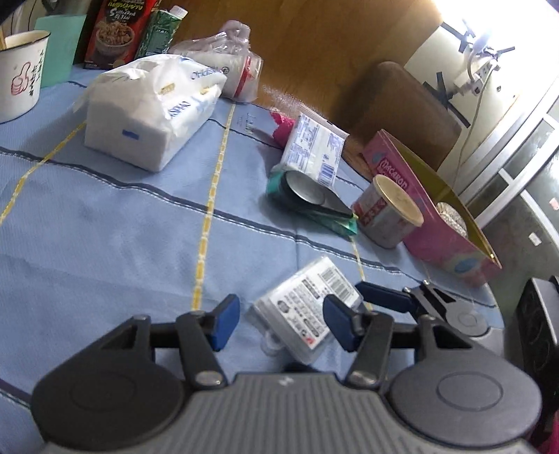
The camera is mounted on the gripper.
Q: If you stretched a string from the white tissue pack located at (150, 108) straight to the blue cloth located at (104, 227), how long would it be? Tell me briefly.
A: Estimated: 3.6 in.
Q: If you stretched a string from the small case located at (303, 313) straight to the point at (270, 145), how long would it be? Tell me briefly.
A: Estimated: 9.4 in.
Q: If you stretched a string from the point at (373, 362) straight to the point at (287, 212), how long would it be? Tell me briefly.
A: Estimated: 7.5 in.
Q: If you stretched a string from the point at (190, 221) straight to the point at (122, 376), how long would it be? Tell me briefly.
A: Estimated: 5.4 in.
Q: If you stretched a string from the point at (386, 236) straight to the point at (257, 256), how long would it be? Tell me briefly.
A: Estimated: 6.7 in.
Q: Is the small case located at (303, 313) nearer to the point the photo was taken from than the point at (122, 376)? (yes/no)
A: No.
Q: distance camera the white tissue pack located at (150, 108)
Tell me briefly.
A: Its depth is about 5.9 in.
